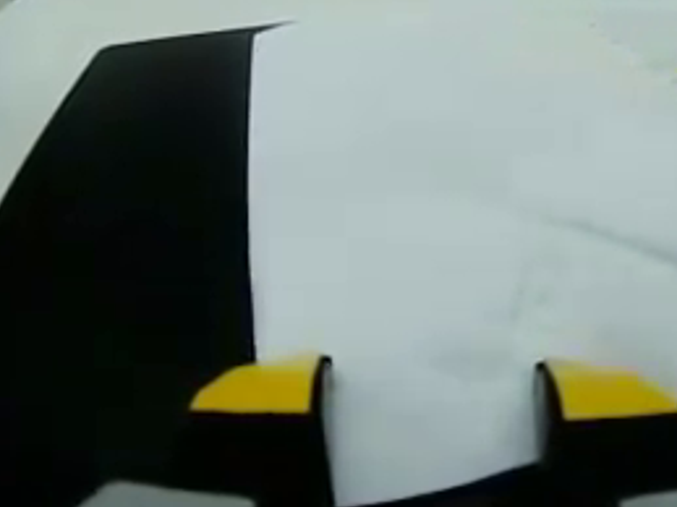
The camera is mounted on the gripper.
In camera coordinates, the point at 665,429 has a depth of 7.4cm.
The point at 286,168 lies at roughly 20.4cm from the camera.
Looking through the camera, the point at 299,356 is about 12.8cm away.
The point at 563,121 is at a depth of 20.7cm.
